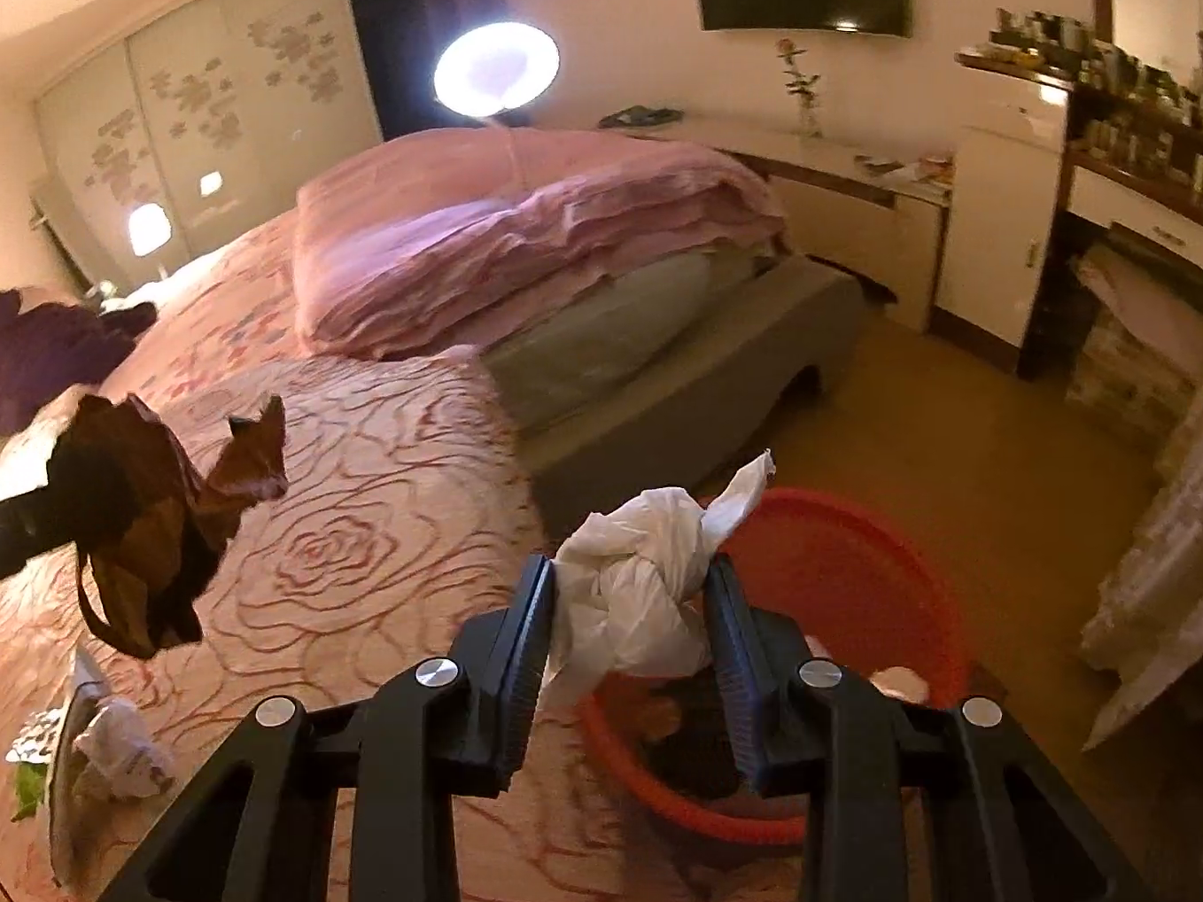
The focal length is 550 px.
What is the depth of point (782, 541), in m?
0.334
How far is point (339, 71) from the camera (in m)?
2.523
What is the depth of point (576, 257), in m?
0.811
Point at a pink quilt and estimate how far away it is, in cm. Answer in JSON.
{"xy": [439, 239], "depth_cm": 72.6}
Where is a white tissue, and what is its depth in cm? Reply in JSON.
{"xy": [626, 571], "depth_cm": 10.9}
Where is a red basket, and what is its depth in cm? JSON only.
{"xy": [813, 559], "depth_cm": 32.8}
